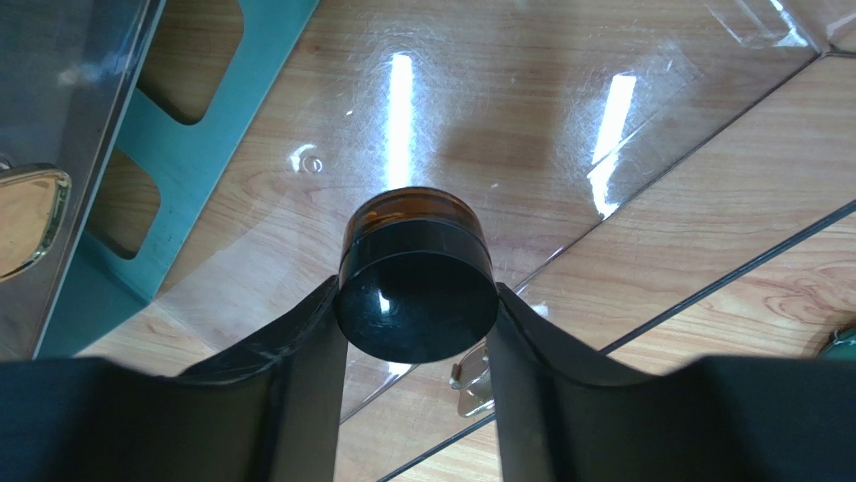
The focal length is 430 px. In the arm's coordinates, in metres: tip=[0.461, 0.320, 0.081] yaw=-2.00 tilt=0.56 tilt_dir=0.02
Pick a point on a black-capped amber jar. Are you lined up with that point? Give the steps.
Black-capped amber jar: at (414, 225)
Where the gripper would land: (420, 289)
Offset right in the picture ≈ 0.005 m
Offset up in the picture ≈ 0.031 m
Picture right, in the arm's axes = (cos(yaw), sin(yaw)) = (cos(-2.00), sin(-2.00)) = (-0.416, -0.909)
Picture up, in the arm's axes = (-sin(yaw), cos(yaw)) = (0.909, -0.416)
Move = offset right × picture right + offset up × picture up = 0.005 × (-0.416, -0.909) + 0.031 × (0.909, -0.416) = (0.026, -0.017) m
Target = tip + move = (0.461, 0.320) + (0.026, -0.017) = (0.487, 0.303) m
Length of the move = √(0.026² + (-0.017)²) = 0.031 m
Lined up (within 0.02 m)? 0.031 ≥ 0.02, so no
